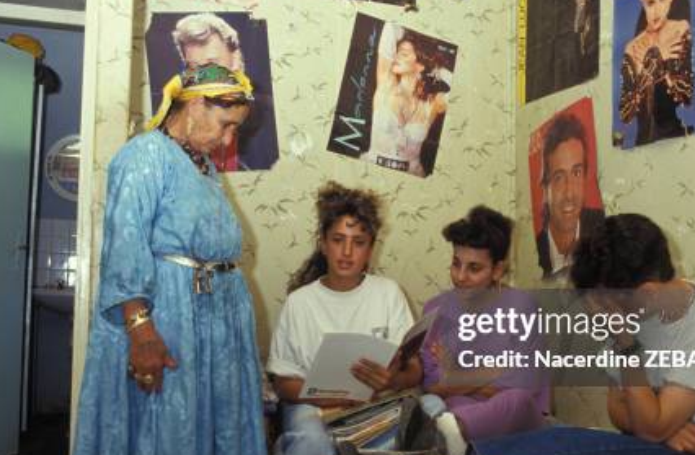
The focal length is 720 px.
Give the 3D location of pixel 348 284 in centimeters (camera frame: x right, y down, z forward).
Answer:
(0, 19, 238)

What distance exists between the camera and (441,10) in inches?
114

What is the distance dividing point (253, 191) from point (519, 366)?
1153mm

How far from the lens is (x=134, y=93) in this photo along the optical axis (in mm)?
2560

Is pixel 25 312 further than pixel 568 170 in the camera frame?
Yes

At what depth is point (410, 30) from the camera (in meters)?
2.85

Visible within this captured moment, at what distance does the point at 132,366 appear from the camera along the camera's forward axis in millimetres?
1768

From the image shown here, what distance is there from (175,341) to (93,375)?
0.72 feet

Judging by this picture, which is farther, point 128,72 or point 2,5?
point 2,5

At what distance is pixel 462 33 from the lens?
291cm

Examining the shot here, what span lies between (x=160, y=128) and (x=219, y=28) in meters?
0.80

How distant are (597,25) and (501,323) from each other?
1.02 metres

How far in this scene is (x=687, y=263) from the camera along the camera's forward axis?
6.33 feet

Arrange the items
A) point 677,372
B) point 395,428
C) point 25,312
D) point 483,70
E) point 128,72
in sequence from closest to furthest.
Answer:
point 677,372
point 395,428
point 128,72
point 483,70
point 25,312

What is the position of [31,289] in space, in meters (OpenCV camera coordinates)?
(-1.64, 0.32, 3.74)

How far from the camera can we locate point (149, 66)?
8.44ft

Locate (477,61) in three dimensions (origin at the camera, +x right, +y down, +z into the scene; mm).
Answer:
(529, -678, 2926)

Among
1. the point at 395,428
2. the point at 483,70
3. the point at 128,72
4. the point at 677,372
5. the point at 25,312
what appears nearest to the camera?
the point at 677,372

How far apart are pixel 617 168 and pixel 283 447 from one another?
4.32ft

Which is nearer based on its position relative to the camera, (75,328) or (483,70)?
(75,328)

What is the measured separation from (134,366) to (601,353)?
1.37 meters

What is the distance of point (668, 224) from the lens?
2006mm

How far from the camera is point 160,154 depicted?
73.6 inches
